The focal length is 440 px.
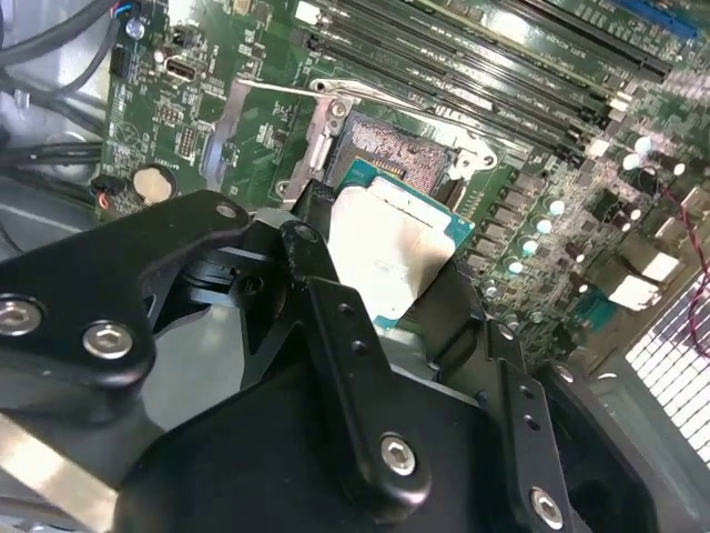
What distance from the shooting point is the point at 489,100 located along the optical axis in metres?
0.215

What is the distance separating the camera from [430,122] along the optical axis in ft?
0.724

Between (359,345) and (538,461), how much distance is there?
0.038 m

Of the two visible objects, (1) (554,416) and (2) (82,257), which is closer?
(2) (82,257)

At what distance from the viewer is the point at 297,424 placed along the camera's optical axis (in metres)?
0.070

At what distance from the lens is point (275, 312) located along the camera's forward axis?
10.8cm

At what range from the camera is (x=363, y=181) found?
13.9 cm

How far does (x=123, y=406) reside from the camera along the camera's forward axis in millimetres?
62

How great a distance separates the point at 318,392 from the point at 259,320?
0.039 metres

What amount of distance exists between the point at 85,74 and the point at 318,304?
219 mm

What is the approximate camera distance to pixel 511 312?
282 mm

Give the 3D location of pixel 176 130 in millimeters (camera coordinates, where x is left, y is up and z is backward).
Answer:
(91, 69, -226)

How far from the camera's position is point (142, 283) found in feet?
0.250

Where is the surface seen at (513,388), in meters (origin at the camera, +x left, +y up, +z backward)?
(-0.035, -0.027, -0.095)

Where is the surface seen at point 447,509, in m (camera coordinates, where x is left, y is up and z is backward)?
(-0.015, -0.038, -0.068)

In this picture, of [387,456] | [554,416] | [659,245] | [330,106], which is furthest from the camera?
[659,245]

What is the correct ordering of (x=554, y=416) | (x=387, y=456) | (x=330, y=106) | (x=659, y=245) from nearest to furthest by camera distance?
(x=387, y=456) < (x=554, y=416) < (x=330, y=106) < (x=659, y=245)

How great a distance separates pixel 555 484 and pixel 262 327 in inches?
2.75

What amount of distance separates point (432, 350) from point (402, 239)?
37 millimetres

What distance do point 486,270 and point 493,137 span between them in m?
0.081

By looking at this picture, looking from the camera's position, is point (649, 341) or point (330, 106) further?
point (649, 341)

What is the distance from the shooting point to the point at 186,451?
58mm

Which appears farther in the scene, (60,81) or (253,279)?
(60,81)
